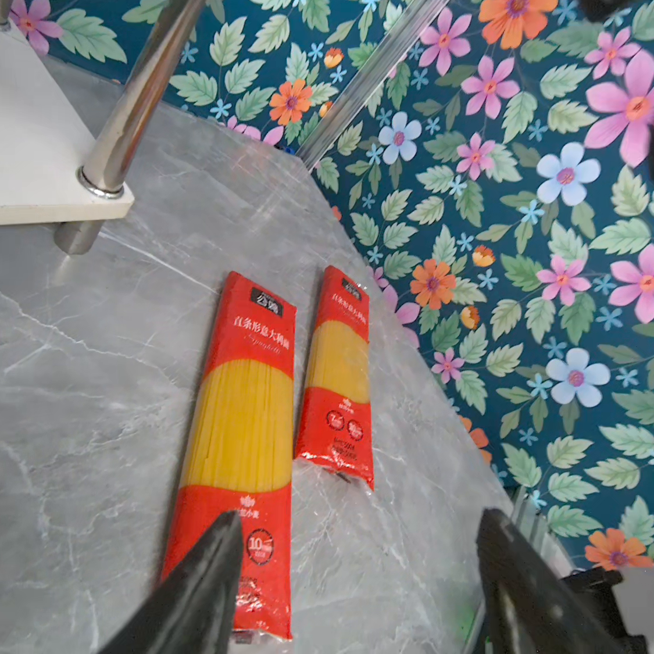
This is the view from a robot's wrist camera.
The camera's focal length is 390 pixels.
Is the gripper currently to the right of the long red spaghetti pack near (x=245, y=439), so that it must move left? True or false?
True.

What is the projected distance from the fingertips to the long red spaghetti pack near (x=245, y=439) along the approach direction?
17.1 centimeters.

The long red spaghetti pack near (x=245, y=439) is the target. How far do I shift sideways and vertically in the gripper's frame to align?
9.1 centimeters to the left, 13.5 centimeters down.

